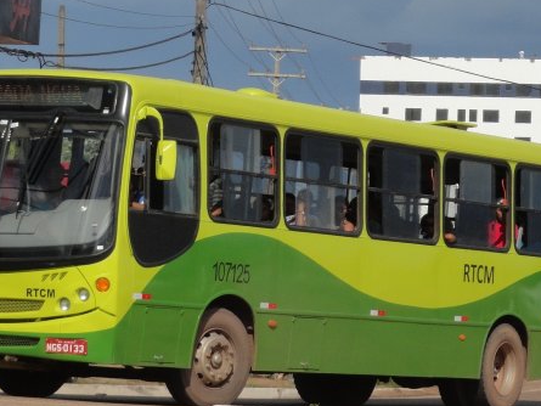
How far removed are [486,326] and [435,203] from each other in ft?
6.24

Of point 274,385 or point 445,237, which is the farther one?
point 274,385

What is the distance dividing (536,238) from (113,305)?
7.59m

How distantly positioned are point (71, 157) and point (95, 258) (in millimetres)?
1004

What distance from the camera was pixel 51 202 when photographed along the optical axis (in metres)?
16.8

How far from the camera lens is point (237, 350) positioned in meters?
18.2

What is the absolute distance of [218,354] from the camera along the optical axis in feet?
58.9

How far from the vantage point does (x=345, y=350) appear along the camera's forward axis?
779 inches

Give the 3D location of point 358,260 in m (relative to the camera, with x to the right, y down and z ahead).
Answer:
(0.94, 0.62, 19.86)

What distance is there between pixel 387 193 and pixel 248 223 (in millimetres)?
2450

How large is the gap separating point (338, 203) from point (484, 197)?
286 centimetres

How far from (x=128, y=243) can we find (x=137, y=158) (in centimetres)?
79

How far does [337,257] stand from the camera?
19.6 meters

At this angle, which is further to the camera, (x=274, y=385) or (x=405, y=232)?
(x=274, y=385)

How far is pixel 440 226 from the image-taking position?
69.2 feet

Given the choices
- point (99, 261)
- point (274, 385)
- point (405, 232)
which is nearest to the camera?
point (99, 261)

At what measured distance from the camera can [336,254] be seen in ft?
64.1

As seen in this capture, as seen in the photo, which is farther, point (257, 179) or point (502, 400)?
point (502, 400)

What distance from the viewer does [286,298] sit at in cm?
1886

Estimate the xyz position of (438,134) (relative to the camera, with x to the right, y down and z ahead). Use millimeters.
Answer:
(1925, -788, 21296)

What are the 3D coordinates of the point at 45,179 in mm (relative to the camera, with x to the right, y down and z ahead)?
(-2045, -215, 16865)

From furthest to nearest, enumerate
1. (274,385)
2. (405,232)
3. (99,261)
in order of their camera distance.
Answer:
(274,385)
(405,232)
(99,261)

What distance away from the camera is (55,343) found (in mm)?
16761
